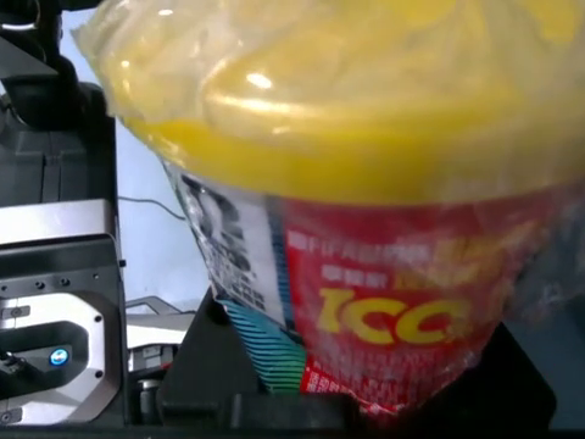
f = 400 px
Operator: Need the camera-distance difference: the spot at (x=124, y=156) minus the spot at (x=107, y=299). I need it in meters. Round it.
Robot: The spot at (x=124, y=156) is farther by 0.94 meters.
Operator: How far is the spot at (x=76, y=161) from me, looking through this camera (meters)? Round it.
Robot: It's 0.49 meters away.
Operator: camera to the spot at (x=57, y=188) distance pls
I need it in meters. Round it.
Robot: 0.46 meters, roughly.
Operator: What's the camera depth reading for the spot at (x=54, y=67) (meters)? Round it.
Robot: Close to 0.45 meters.
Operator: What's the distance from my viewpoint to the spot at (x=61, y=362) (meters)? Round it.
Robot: 0.40 meters, roughly.
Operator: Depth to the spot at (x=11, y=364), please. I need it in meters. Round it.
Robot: Around 0.39 meters.
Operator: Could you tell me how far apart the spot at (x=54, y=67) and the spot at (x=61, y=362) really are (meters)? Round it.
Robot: Estimated: 0.32 meters.
